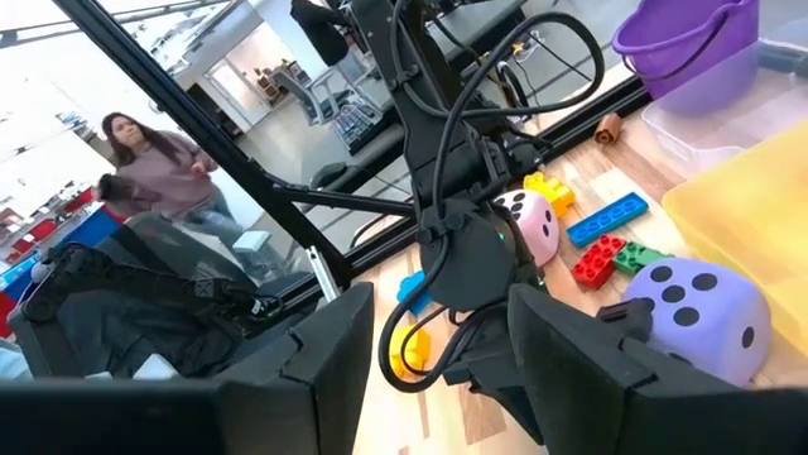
Q: Which direction, right or left, should a viewer glance to move from the purple die at pixel (711, 333) over to the pink die at pixel (525, 202) in this picture?
A: Left.
Q: If the purple die at pixel (711, 333) is going to bump into the pink die at pixel (525, 202) by moving sideways, it has to move which way in the picture, left or right?
A: Left.
Q: If you crop this photo from the top edge downward, is the purple die at pixel (711, 333) the last of the two to be cut away, compared with the pink die at pixel (525, 202)?
A: Yes.
Q: Sweeping a ruler's edge bottom-to-top across the picture, which object does it meet first, the pink die at pixel (525, 202) or the purple die at pixel (711, 333)?
A: The purple die.
Q: Suppose a person claims the purple die at pixel (711, 333) is closer to the lens than the pink die at pixel (525, 202). Is that person wrong or right?
A: Right.
Q: Suppose you skip the purple die at pixel (711, 333) except when it is farther from the camera than the pink die at pixel (525, 202). Do you skip the purple die at pixel (711, 333)?
A: Yes.
